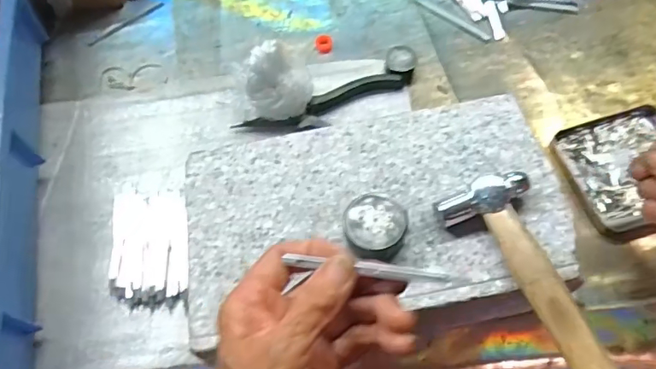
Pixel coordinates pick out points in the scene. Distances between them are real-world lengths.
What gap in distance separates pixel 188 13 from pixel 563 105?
1.273 feet

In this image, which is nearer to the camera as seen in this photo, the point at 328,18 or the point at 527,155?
the point at 527,155

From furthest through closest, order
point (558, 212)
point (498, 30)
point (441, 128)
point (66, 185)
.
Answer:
point (498, 30) > point (66, 185) > point (441, 128) > point (558, 212)

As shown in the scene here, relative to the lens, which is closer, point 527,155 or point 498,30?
point 527,155

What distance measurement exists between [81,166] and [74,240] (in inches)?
2.94

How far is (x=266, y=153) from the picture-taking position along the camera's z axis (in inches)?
14.00

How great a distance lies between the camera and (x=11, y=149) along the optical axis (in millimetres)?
389

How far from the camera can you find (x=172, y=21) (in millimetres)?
535

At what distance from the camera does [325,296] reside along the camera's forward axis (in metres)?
0.224

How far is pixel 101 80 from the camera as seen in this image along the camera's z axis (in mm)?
505

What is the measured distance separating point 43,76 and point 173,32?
137 millimetres

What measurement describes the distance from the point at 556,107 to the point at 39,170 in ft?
1.522

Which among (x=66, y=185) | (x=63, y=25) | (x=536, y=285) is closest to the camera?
(x=536, y=285)

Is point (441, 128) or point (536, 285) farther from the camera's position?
point (441, 128)

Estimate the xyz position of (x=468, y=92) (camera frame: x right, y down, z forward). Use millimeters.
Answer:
(129, -84, 459)

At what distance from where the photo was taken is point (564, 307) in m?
0.276

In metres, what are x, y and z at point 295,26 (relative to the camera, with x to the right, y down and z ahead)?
(-0.033, -0.165, 0.522)

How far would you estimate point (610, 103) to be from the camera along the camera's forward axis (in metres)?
0.446

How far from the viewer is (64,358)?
37.5 cm

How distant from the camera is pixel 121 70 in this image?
0.510 m

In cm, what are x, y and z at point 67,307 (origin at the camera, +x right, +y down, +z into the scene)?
(-20.4, 9.7, 39.3)

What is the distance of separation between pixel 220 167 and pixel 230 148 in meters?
0.017

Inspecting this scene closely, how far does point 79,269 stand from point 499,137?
339 mm
